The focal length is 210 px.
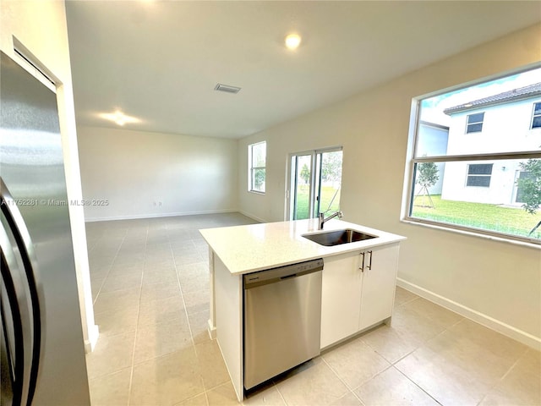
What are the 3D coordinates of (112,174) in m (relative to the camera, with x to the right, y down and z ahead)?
(-4.50, -0.80, 6.09)

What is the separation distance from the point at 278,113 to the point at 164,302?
3753mm

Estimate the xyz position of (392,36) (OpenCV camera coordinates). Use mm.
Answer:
(1084, -1474, 1900)

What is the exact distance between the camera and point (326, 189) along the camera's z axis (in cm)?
411

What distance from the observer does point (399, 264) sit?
9.11 feet

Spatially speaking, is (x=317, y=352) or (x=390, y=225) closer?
(x=317, y=352)

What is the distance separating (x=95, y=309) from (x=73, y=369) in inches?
65.0

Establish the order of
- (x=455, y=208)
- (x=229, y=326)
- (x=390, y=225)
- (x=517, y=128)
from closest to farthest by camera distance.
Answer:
(x=229, y=326) → (x=517, y=128) → (x=455, y=208) → (x=390, y=225)

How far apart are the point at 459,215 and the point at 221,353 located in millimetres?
2722

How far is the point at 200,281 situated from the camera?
9.32ft

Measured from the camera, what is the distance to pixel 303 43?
6.61ft

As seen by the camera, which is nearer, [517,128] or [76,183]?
[76,183]

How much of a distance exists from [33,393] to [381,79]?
3.64 metres

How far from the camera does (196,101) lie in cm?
361

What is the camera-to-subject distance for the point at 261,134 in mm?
6012

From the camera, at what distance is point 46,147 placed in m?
0.79

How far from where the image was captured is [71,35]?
6.30 ft

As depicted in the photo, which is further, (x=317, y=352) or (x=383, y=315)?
(x=383, y=315)

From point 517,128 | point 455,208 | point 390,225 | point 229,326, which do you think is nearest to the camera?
point 229,326

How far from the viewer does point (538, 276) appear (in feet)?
5.89

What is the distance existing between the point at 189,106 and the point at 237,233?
3.07m

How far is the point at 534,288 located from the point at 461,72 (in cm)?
207

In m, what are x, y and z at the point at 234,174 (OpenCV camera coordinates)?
(-1.29, -1.02, 7.71)
